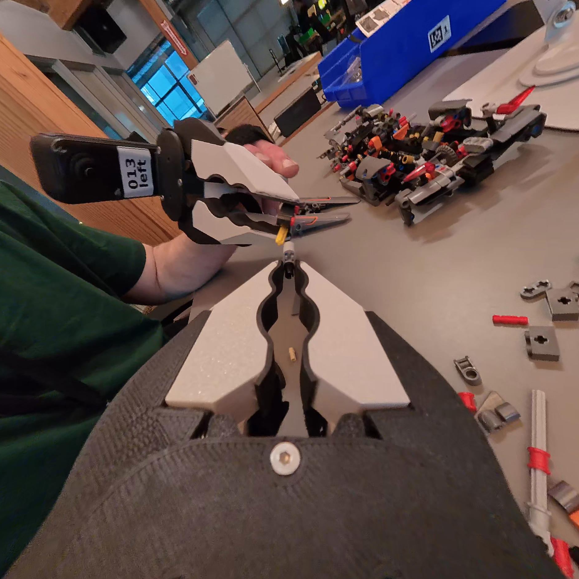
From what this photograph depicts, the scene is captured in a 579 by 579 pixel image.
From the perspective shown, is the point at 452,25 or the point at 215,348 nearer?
the point at 215,348

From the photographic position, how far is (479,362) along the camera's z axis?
145 mm

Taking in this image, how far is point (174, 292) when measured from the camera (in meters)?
0.44

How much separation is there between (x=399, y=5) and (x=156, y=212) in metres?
0.75

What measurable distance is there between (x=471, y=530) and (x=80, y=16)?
617.5cm

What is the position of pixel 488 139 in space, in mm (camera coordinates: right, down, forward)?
(161, -122, 202)

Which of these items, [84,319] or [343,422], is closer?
[343,422]

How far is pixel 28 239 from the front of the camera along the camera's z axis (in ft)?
0.96

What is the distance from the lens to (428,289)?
0.628ft

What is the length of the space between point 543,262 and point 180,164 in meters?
0.26

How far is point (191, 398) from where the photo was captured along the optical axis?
2.53 inches

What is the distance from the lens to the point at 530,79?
10.06 inches

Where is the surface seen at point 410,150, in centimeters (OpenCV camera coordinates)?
(12.9, -14.9, 26.5)

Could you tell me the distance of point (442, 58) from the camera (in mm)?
440

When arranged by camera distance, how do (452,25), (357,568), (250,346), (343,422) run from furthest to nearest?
(452,25)
(250,346)
(343,422)
(357,568)

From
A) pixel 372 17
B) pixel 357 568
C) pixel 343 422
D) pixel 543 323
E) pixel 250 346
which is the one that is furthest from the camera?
pixel 372 17

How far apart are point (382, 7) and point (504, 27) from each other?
0.29 meters

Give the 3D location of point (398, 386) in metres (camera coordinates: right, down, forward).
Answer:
(0.030, 0.026, 0.068)

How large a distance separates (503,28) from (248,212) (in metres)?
0.51

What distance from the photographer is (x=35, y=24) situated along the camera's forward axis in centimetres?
303.9

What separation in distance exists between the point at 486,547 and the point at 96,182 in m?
0.26

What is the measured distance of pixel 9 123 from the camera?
0.54m

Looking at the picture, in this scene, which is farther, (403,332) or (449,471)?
(403,332)
